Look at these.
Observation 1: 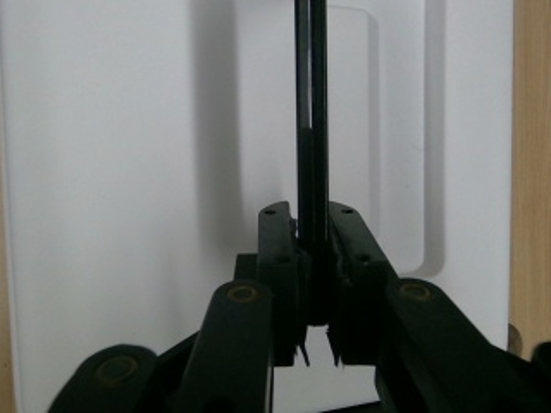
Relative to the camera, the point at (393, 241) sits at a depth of 14.2 centimetres.
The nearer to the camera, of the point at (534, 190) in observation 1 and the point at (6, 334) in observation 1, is the point at (6, 334) in observation 1.
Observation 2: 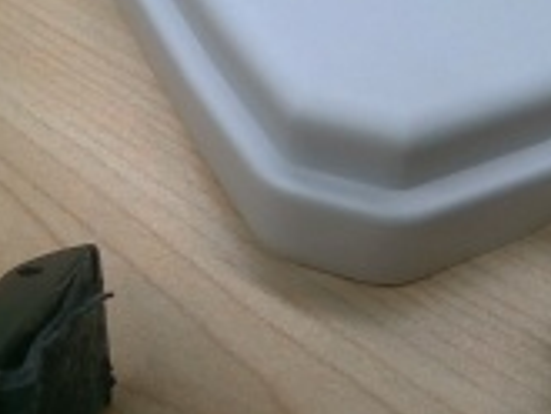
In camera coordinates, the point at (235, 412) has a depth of 10.7 centimetres.
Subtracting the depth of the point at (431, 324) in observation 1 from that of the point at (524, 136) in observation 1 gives 26.8 centimetres.
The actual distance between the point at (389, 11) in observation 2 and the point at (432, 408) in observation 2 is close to 6.0 centimetres.
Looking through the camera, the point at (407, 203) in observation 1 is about 14.1 centimetres away.
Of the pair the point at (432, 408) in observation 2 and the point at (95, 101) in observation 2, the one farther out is the point at (95, 101) in observation 2.
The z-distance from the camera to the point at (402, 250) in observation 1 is 14.2 centimetres.
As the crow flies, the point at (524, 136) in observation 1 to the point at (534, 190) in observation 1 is 4.9 centimetres.
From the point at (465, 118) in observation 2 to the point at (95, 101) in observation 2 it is 7.1 centimetres.
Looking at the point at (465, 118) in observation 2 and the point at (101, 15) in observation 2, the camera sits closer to the point at (465, 118) in observation 2.
